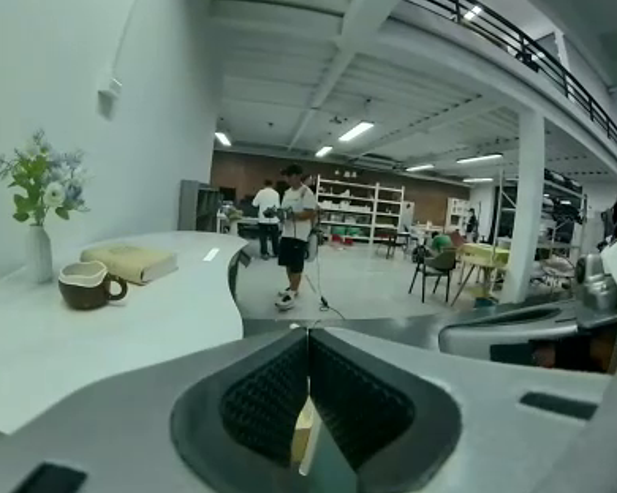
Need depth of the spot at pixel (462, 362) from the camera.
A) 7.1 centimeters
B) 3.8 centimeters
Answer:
A
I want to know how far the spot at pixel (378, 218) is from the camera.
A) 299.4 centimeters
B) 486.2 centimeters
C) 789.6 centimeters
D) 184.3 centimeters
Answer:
B
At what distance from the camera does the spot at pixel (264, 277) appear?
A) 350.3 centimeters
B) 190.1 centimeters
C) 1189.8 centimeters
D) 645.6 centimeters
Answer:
A
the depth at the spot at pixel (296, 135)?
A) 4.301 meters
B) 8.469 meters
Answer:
A
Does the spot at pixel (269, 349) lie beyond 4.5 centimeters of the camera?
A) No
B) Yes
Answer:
B
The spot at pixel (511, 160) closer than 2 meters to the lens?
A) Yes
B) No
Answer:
B
